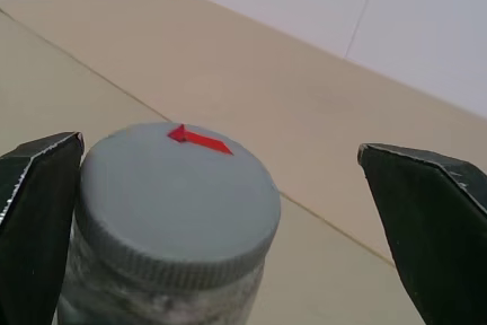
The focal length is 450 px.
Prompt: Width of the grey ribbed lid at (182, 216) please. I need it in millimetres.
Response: 42 millimetres

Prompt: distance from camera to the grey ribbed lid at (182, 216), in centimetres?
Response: 8.9 centimetres

